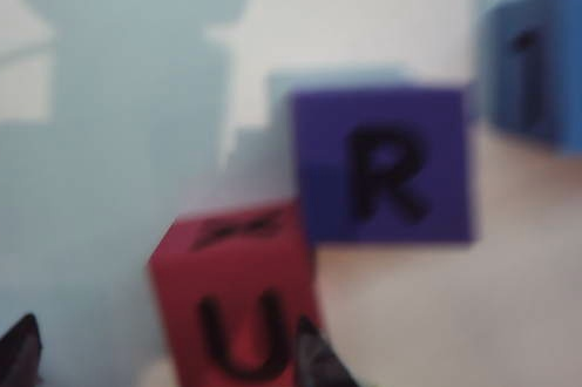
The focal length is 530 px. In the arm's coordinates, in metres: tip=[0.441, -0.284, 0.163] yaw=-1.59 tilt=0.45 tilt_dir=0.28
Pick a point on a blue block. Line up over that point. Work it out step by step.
Blue block: at (536, 28)
Going straight down, the gripper lands at: (235, 194)
Error right in the image ≈ 0.095 m
Error up in the image ≈ 0.064 m
Image right, in the arm's axes = (cos(yaw), sin(yaw)) = (cos(-1.59), sin(-1.59)) = (-0.019, -1.000)
Image up, in the arm's axes = (-sin(yaw), cos(yaw)) = (1.000, -0.019)
Move = error right × image right + error up × image up = 0.095 × (-0.019, -1.000) + 0.064 × (1.000, -0.019) = (0.062, -0.096) m
Goal = tip + move = (0.441, -0.284) + (0.062, -0.096) = (0.503, -0.380) m
Distance to move = √(0.062² + (-0.096)²) = 0.114 m
Lined up to begin with (within 0.02 m)? 0.114 ≥ 0.02, so no
